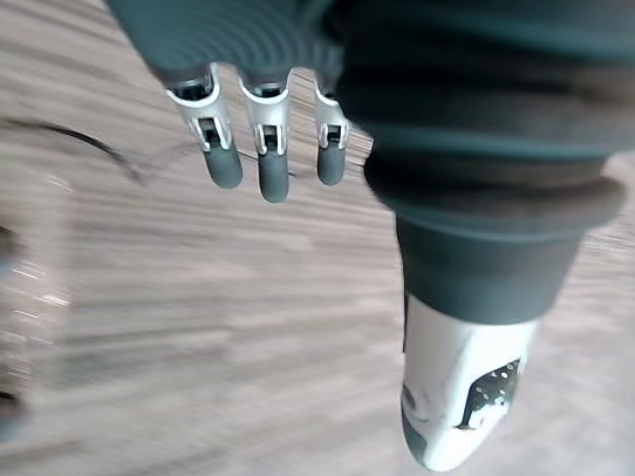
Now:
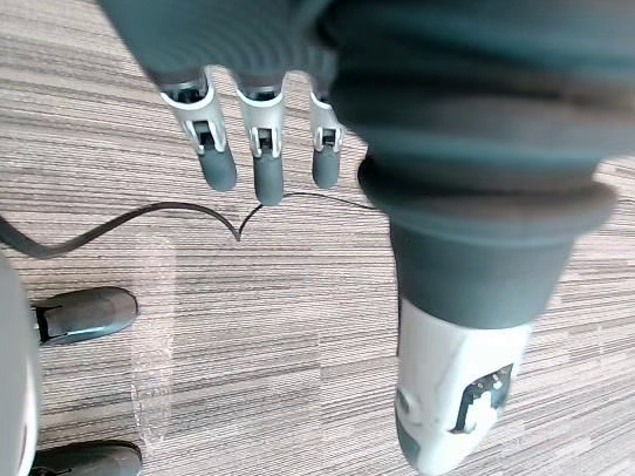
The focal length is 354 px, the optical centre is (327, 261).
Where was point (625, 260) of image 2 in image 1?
hidden
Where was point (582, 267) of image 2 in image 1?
hidden
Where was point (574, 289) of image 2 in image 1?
hidden
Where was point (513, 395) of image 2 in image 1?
hidden
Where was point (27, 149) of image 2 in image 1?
out of view
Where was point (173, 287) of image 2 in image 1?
[64, 232]
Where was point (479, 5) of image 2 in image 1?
on the gripper
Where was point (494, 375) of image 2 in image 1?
on the gripper
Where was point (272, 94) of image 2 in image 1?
on the gripper
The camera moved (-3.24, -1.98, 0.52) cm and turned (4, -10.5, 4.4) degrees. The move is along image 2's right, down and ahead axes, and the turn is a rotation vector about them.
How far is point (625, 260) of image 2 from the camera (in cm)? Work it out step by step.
Match in image 1: hidden, so can't triangulate
Depth by eye ≈ 122.6 cm
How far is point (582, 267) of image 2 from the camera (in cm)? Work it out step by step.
Match in image 1: hidden, so can't triangulate
Depth by eye ≈ 110.1 cm
